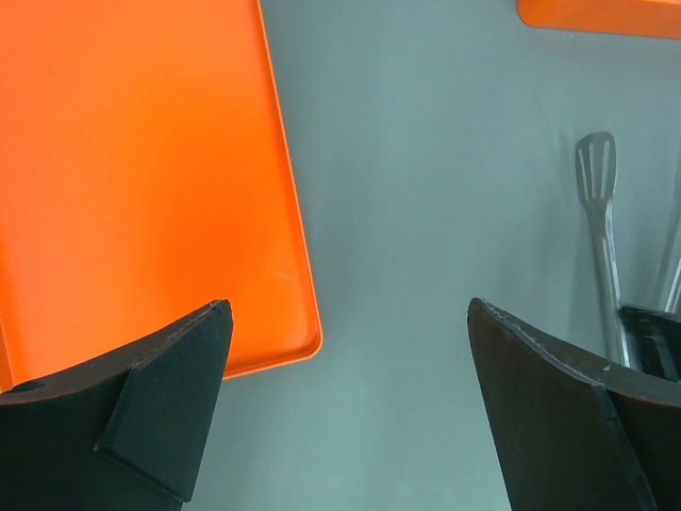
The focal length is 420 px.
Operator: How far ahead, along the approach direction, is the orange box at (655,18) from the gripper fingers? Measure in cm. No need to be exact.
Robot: 31
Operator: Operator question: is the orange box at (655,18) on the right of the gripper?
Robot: Yes
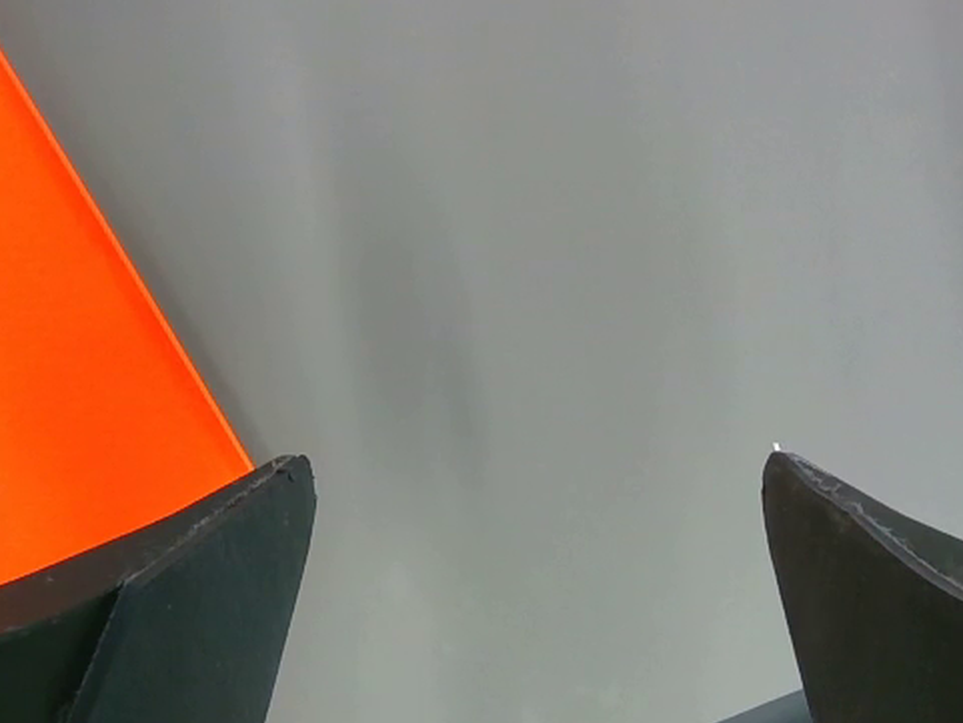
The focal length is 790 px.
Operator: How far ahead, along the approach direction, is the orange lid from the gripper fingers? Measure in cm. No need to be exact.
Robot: 7
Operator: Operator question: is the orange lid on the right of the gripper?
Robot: No
